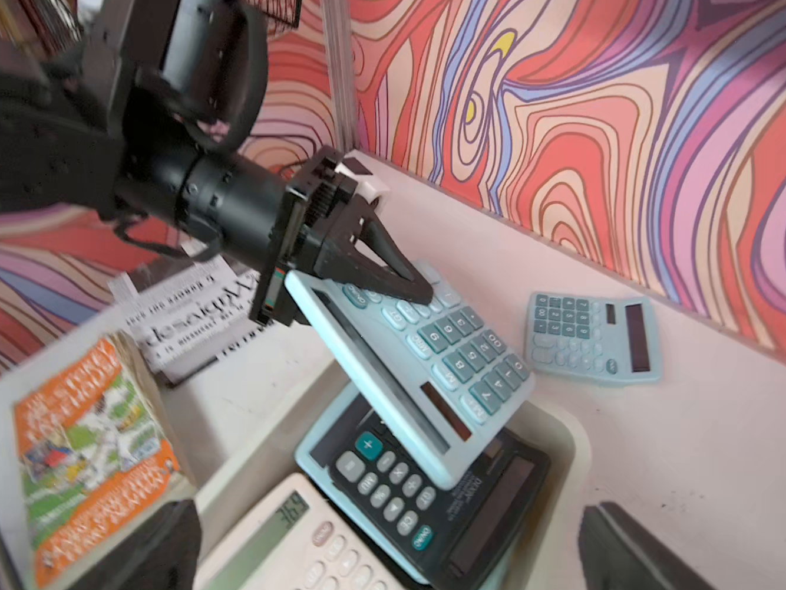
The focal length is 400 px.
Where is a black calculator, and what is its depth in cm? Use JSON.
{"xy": [445, 533], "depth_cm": 28.4}
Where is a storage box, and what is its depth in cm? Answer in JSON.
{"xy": [261, 464], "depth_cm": 30.3}
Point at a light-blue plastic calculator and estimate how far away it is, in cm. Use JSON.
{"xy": [591, 338], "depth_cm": 49.7}
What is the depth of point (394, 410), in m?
0.18
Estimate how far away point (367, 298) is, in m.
0.23
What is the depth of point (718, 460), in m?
0.42
